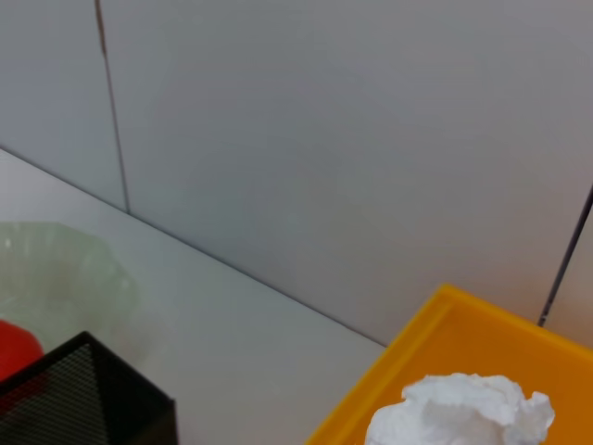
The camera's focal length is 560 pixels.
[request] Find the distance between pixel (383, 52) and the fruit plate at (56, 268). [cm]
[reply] It comes to 31.0 cm.
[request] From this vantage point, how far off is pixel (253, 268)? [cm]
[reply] Pixel (253, 268) sits about 49.9 cm away.
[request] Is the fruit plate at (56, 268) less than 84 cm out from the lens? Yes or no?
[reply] Yes.
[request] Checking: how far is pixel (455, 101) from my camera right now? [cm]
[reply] Roughly 32.3 cm.
